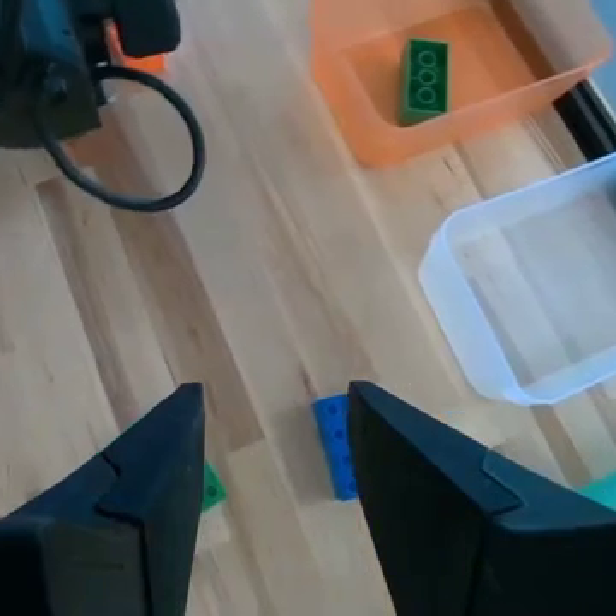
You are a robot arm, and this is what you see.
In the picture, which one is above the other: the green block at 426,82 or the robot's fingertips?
the green block at 426,82
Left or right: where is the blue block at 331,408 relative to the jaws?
right
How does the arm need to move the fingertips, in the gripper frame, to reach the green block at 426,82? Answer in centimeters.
right by 14.1cm, up by 6.9cm, forward by 36.6cm
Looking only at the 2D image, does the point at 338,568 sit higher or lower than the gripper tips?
lower
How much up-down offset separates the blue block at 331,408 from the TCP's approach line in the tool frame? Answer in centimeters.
down by 13.0cm
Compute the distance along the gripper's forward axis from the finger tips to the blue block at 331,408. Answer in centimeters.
21.7cm
